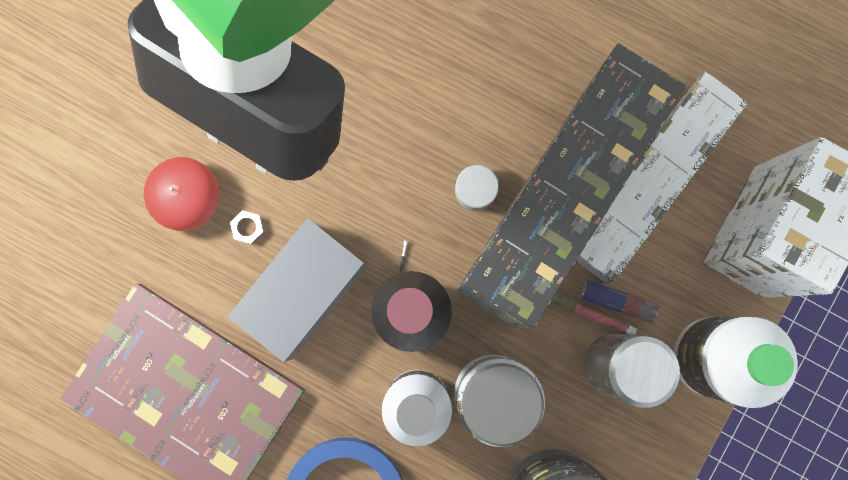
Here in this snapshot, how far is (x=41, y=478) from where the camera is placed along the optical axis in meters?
0.914

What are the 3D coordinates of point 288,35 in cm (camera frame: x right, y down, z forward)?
(-6.8, -10.3, 53.2)

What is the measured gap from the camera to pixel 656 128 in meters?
0.766

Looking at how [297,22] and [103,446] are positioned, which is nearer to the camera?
[297,22]

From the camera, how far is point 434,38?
942 mm

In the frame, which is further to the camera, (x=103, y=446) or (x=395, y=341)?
(x=103, y=446)

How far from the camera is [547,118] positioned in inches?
36.88

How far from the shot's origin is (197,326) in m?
0.904

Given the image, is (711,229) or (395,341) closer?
(395,341)

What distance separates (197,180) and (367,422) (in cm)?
25.3

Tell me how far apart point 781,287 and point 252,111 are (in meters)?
0.471

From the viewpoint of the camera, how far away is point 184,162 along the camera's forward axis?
88.6 centimetres

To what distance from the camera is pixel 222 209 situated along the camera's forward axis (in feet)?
3.054

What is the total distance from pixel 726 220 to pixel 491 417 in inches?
11.42

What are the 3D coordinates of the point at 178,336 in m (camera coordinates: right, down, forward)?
(-0.210, 0.082, 0.904)

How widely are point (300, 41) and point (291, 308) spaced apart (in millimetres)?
245

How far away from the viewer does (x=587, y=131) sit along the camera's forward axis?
0.766 metres
